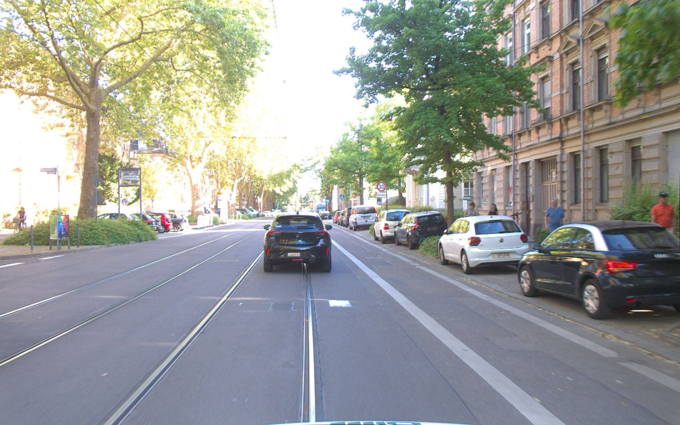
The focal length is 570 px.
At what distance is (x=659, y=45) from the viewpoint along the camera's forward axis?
7.15m

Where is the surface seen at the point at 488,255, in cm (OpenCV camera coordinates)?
(366, 112, 1465)

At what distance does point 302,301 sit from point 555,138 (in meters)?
18.2

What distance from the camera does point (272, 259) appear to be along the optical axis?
43.9ft

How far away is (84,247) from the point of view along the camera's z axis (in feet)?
75.4

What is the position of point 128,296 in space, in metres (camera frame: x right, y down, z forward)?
(-3.94, 1.51, 10.37)

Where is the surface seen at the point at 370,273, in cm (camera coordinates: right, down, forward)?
(63, 153, 1429)

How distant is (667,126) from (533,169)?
31.2 feet

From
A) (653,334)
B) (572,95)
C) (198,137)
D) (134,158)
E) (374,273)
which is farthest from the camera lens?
(134,158)

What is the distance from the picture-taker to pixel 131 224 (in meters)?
30.9

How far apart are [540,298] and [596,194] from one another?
487 inches

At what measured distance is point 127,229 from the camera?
93.9 ft

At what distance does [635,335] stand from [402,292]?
4452 mm

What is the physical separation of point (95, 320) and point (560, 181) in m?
20.5

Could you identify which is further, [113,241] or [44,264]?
[113,241]

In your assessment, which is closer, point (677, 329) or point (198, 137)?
point (677, 329)

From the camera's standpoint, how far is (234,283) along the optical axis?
12081 mm

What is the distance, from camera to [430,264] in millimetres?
18008

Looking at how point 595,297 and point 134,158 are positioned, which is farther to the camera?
point 134,158

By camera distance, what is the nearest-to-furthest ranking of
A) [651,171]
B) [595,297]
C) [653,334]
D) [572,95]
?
1. [653,334]
2. [595,297]
3. [651,171]
4. [572,95]

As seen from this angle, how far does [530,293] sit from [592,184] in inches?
481

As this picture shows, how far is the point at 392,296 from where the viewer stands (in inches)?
411

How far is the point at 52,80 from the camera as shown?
30.0 metres
